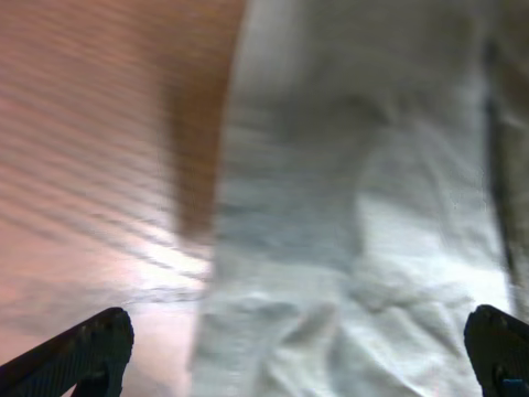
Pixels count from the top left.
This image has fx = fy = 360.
Tell me whether the cloth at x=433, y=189 is left or right of the end effector.
Right.
What advance is still needed to bring the fingertips level with the cloth in cm?
Approx. 8.3 cm.
